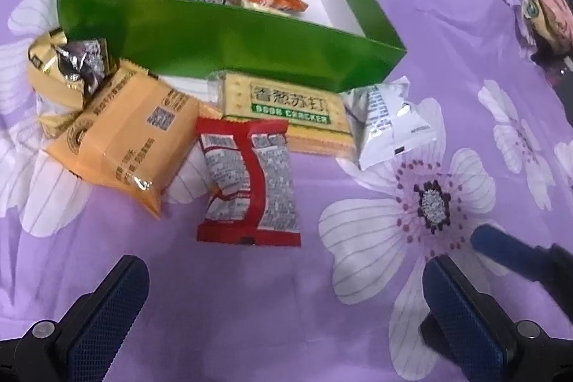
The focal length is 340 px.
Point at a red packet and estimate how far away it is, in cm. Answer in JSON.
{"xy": [252, 207], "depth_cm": 18.8}
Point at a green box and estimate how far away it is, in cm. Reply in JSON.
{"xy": [343, 44], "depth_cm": 24.2}
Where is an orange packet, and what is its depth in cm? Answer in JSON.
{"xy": [133, 135], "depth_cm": 17.2}
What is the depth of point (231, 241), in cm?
18.7
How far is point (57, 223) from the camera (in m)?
0.150
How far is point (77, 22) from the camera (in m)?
0.174
